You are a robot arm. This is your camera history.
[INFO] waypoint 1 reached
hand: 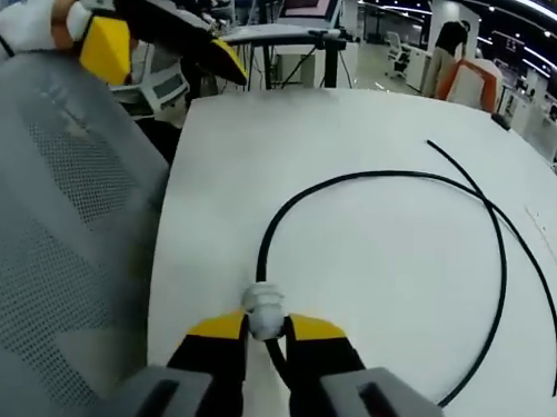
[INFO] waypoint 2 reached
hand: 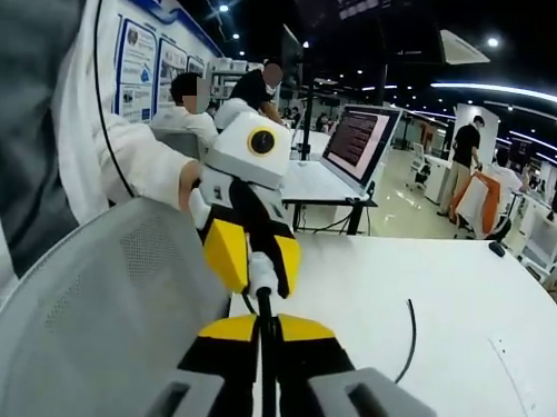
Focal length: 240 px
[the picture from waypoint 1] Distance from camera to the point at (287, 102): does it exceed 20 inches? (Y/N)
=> N
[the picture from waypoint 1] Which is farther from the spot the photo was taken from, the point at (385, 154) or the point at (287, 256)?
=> the point at (385, 154)
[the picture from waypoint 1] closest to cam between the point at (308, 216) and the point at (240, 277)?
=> the point at (240, 277)
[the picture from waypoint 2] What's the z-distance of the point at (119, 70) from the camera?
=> around 54.9 inches
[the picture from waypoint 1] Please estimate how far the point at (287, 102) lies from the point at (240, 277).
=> around 14.7 inches
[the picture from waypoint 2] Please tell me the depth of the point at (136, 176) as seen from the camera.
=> around 9.9 inches
